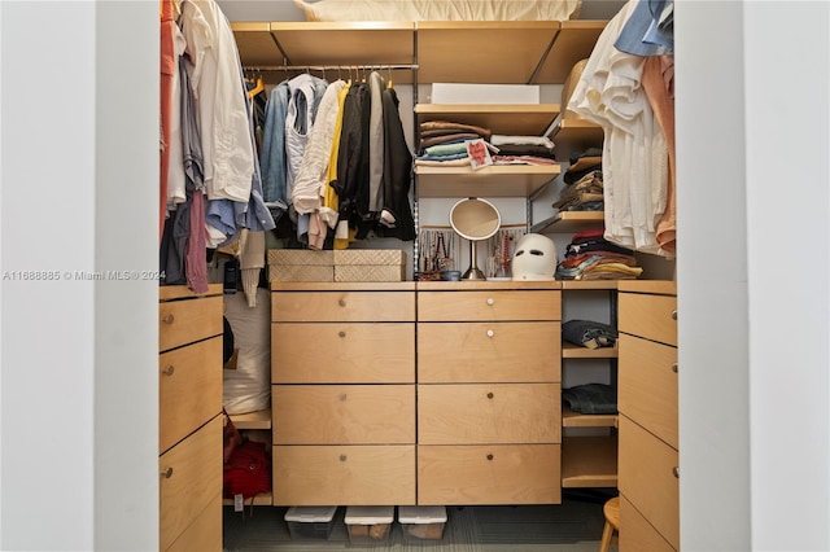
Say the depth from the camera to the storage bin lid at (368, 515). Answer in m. 2.18 meters.
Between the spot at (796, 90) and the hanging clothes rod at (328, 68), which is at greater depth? The hanging clothes rod at (328, 68).
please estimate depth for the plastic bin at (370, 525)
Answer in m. 2.18 meters.
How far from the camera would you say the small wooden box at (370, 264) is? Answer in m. 2.27 meters.
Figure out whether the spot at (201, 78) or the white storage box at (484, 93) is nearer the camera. The spot at (201, 78).
